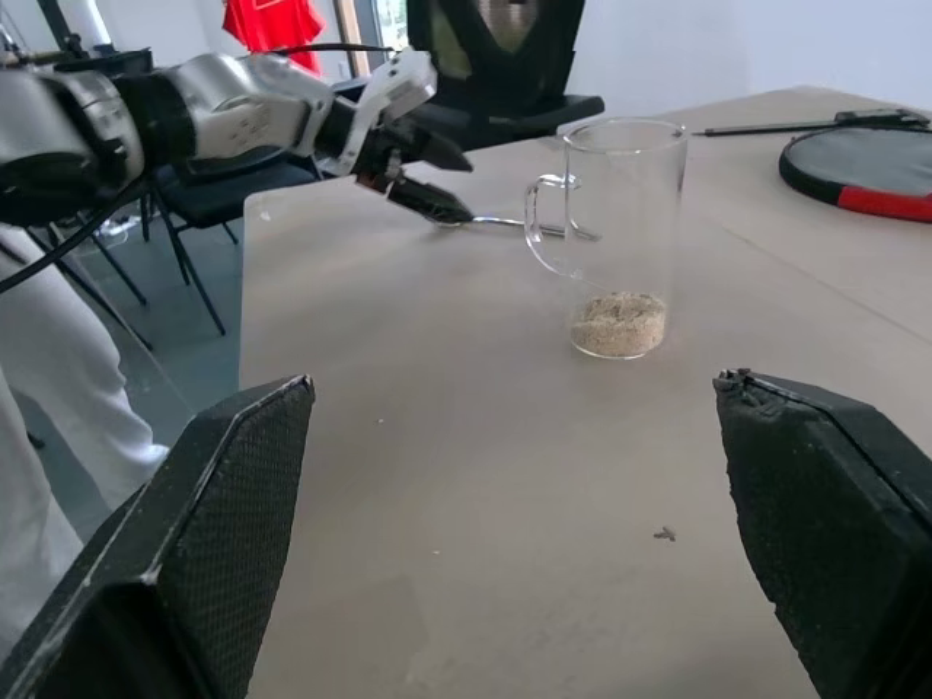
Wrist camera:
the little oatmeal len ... 2 inches.
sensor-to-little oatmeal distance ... 13 inches.
